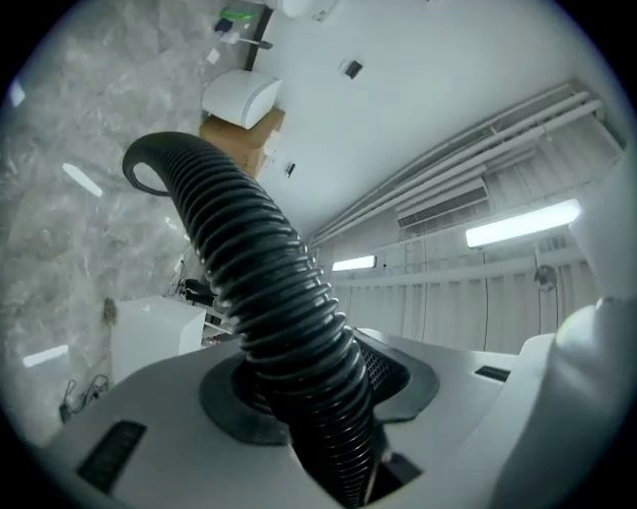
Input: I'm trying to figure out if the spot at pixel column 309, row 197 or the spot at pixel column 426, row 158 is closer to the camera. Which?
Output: spot at pixel column 426, row 158
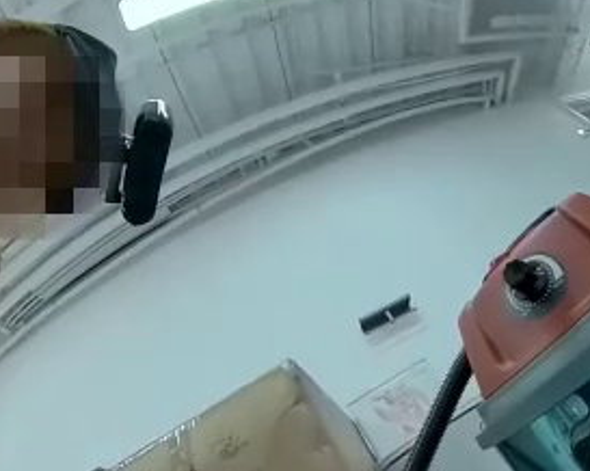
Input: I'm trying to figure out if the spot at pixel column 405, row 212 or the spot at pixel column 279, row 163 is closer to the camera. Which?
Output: spot at pixel column 405, row 212
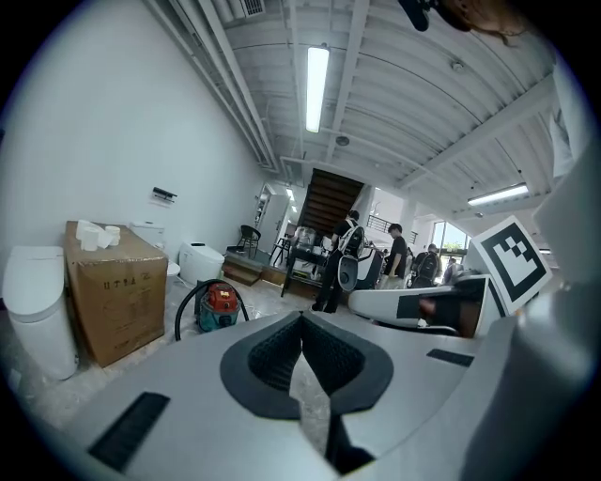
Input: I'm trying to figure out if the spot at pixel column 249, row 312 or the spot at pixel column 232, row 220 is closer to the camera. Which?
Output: spot at pixel column 249, row 312
